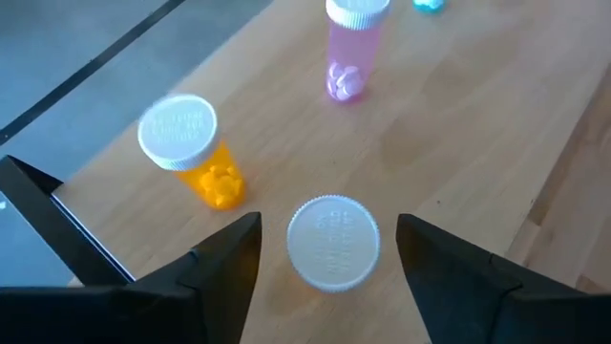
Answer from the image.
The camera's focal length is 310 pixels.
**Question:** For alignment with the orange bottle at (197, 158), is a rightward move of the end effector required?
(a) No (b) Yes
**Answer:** a

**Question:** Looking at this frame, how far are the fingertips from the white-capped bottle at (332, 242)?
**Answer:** 2.5 cm

